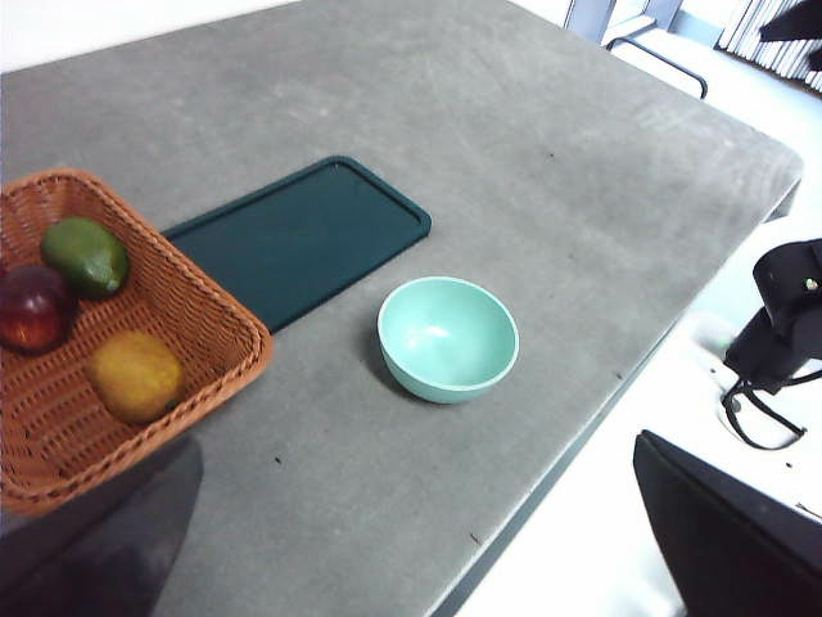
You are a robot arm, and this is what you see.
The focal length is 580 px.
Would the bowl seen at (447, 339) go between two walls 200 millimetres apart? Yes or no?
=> yes
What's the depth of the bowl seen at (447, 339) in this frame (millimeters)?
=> ~529 millimetres
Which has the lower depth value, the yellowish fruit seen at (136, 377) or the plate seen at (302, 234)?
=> the yellowish fruit
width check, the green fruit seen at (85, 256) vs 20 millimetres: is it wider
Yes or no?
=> yes
